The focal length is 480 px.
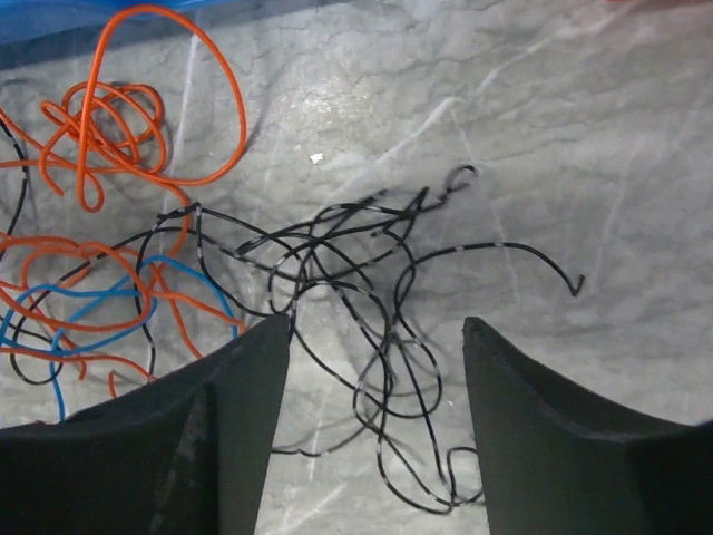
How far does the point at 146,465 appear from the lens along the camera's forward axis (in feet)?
0.215

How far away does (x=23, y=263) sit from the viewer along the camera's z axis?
205mm

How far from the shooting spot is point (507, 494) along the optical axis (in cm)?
8.9

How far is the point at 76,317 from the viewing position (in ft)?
0.681

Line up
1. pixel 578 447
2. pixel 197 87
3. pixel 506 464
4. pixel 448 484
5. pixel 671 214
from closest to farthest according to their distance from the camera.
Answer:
pixel 578 447 < pixel 506 464 < pixel 671 214 < pixel 197 87 < pixel 448 484

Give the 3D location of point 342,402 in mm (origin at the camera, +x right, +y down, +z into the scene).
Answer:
(-5, 52, 188)

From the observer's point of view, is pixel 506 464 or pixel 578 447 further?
pixel 506 464

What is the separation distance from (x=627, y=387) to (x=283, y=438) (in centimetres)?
13.2

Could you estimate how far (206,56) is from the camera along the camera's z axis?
15.8 cm

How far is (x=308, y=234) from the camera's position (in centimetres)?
16.9

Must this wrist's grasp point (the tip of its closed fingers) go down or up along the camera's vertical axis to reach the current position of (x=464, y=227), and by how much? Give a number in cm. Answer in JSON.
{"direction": "up", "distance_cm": 3.1}

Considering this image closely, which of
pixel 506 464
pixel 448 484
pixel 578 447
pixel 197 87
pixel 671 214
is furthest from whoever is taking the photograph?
pixel 448 484

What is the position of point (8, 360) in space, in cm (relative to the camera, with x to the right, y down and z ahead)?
(-15.5, 4.2, 22.6)

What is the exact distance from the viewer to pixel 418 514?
0.643ft

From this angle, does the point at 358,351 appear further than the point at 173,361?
No

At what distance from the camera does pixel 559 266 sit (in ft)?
0.492

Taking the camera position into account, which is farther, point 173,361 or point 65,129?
point 173,361

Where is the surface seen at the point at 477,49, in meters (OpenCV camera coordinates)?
(0.035, -0.063, 0.137)

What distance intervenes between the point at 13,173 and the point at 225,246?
89 millimetres

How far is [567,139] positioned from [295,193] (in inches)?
3.46

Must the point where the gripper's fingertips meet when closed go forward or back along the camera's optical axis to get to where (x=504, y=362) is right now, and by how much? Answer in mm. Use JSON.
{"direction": "back", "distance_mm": 51}

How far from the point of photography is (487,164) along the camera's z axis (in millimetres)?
146

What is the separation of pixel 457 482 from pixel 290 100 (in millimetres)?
153

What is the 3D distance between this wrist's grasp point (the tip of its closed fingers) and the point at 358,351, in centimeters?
3.2

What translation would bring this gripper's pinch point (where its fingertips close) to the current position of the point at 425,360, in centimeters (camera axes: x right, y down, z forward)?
(1.9, 1.5, 2.3)

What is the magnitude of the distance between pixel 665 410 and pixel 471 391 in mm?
82

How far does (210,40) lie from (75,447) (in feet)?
0.446
